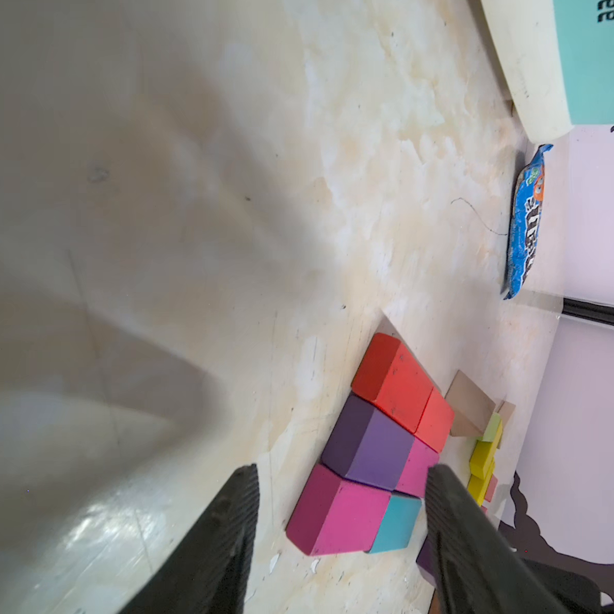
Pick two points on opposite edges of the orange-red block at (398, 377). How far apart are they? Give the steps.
Real size ~ 3.0 cm
Endpoints: (377, 407), (413, 357)
Apparent size = sqrt((413 - 377)**2 + (407 - 357)**2) = 62 px
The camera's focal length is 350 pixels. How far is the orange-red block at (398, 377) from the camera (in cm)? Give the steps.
Distance = focal length * real size / apparent size = 350 * 3.0 / 62 = 16.9 cm
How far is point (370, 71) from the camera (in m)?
0.13
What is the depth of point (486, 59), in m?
0.20
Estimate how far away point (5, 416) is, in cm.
6.6
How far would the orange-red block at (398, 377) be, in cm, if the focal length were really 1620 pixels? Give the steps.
Distance = focal length * real size / apparent size = 1620 * 3.0 / 62 = 78.4 cm
